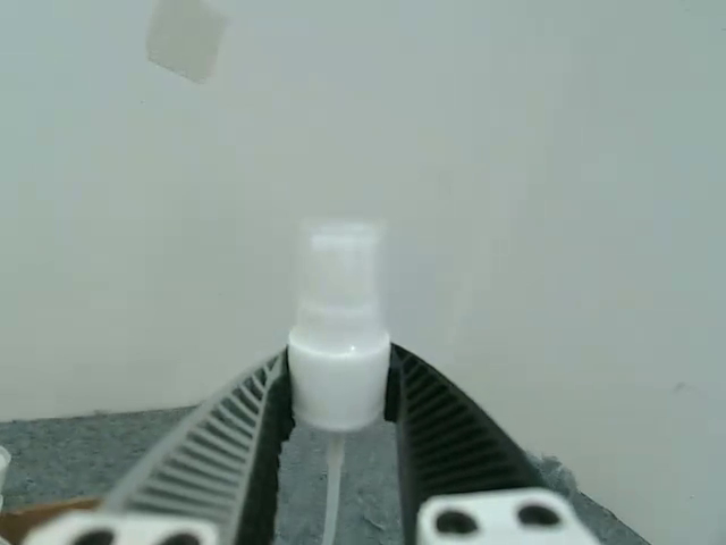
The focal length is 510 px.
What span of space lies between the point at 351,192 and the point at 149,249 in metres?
0.222

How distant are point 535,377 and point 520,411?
0.178 feet

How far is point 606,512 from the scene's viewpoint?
0.572 metres

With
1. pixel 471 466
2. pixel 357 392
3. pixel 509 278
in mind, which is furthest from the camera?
pixel 509 278

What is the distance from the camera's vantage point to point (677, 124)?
0.532m

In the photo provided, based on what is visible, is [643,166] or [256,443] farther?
[643,166]

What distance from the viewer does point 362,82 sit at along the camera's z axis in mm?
523

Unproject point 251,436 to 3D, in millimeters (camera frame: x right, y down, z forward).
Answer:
(-20, 29, 94)

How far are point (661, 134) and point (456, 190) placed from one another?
0.765 ft

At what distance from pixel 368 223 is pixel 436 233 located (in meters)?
0.118

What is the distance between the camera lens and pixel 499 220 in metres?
0.687

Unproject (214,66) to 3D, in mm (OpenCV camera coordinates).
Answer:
(-124, -180, 440)

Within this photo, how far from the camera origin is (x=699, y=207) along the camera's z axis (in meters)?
0.514

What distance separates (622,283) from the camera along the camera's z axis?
581 mm

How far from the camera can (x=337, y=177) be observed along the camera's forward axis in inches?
22.07

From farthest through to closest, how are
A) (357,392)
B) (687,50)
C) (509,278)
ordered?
(509,278)
(687,50)
(357,392)

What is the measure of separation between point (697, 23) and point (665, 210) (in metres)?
0.190

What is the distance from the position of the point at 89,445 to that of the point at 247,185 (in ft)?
0.874

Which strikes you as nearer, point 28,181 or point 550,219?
point 28,181

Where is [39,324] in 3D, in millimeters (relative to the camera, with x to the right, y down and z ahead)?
(-283, 42, 453)

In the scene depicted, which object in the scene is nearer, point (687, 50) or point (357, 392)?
point (357, 392)

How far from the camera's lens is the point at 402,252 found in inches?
26.23

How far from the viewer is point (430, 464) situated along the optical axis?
88mm
